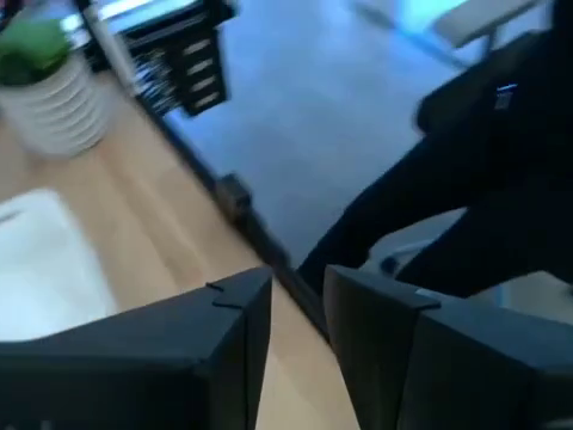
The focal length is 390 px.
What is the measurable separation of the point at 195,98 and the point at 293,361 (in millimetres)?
650

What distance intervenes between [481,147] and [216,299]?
0.731 metres

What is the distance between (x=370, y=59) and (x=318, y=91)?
1.550 feet

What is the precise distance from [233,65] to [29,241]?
81.87 inches

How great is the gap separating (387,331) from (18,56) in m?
0.576

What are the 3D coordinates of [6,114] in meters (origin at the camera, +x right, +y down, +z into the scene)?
(-0.387, -0.140, 0.508)

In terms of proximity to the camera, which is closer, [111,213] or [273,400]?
[273,400]

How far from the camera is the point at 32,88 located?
477 mm

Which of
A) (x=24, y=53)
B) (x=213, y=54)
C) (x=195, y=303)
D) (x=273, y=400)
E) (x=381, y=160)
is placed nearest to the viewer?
(x=195, y=303)

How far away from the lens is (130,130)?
0.619 meters

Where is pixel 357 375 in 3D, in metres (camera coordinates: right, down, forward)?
(0.015, 0.035, 0.085)

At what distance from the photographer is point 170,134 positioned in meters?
0.606

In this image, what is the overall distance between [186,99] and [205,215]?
438 mm

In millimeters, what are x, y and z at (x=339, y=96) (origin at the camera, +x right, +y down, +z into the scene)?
(280, -633, 2087)

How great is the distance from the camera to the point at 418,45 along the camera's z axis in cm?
243.0

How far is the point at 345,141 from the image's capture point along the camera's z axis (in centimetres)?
186.0

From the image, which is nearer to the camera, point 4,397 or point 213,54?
point 4,397

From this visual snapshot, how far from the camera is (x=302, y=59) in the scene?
2318 mm

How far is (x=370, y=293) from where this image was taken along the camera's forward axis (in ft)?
0.253

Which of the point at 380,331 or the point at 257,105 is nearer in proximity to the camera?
the point at 380,331

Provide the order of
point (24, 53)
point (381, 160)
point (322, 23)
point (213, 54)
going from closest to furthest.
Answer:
point (24, 53) < point (213, 54) < point (381, 160) < point (322, 23)

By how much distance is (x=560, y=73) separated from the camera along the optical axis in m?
0.562

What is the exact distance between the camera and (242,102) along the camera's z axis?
204.3 cm
